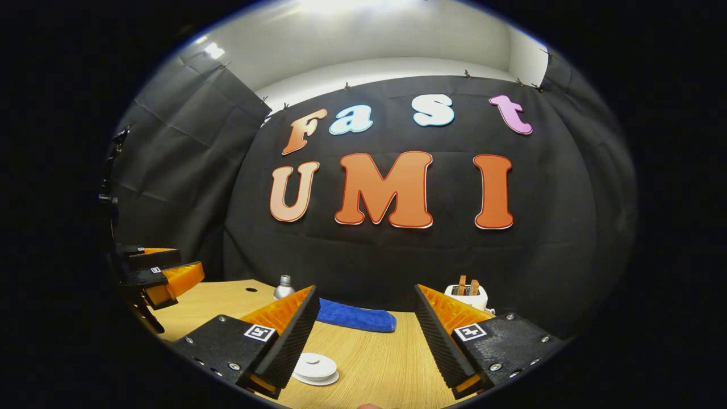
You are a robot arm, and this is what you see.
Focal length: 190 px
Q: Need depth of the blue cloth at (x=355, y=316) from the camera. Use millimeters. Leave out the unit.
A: 500
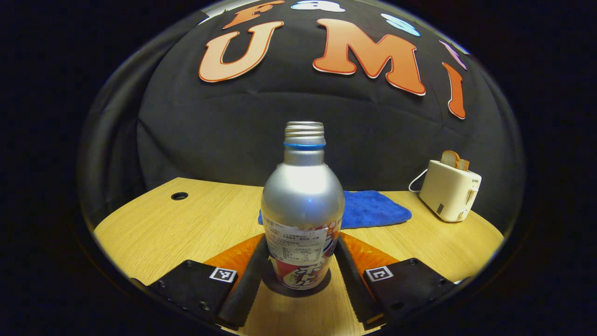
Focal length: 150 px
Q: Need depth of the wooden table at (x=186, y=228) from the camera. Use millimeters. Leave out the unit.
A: 191
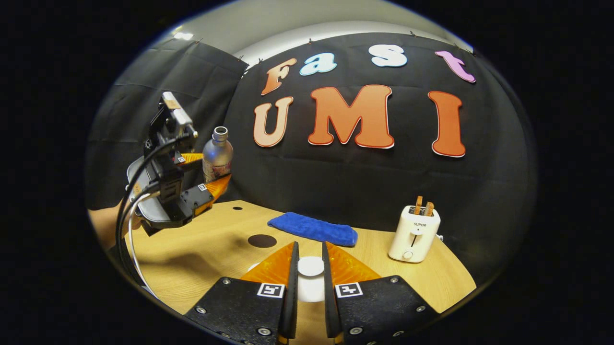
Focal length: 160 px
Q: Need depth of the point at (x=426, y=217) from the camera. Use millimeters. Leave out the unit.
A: 290
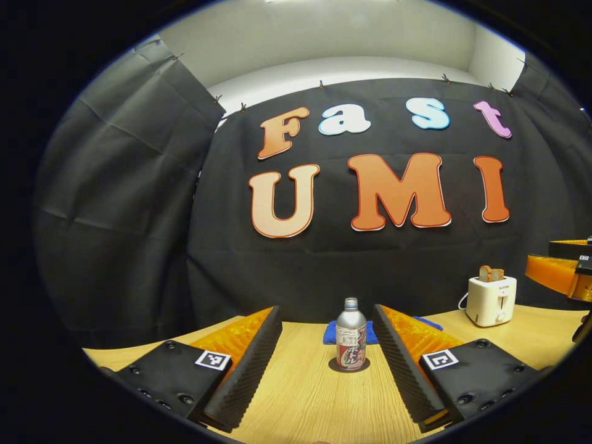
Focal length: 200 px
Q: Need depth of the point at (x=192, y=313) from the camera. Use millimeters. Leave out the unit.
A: 661
